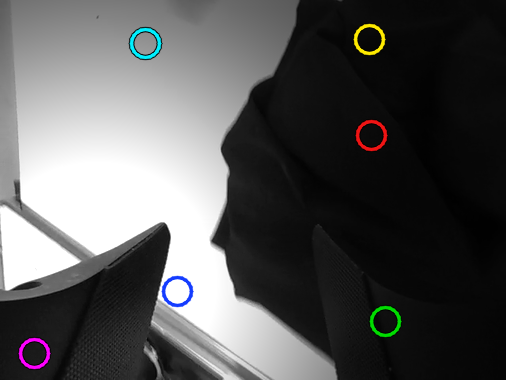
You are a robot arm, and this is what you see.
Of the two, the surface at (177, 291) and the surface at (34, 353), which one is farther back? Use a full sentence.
Of the two, the surface at (177, 291) and the surface at (34, 353), the farther is the surface at (177, 291).
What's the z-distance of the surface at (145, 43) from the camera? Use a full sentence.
The estimated depth of the surface at (145, 43) from the camera is 10.4 inches.
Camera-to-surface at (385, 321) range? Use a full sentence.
Looking through the camera, the surface at (385, 321) is about 2.7 inches away.
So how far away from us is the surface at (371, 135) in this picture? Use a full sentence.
The camera sees the surface at (371, 135) at a depth of 6.9 inches.
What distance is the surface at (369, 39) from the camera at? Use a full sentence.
Measured from the camera, the surface at (369, 39) is 6.6 inches away.
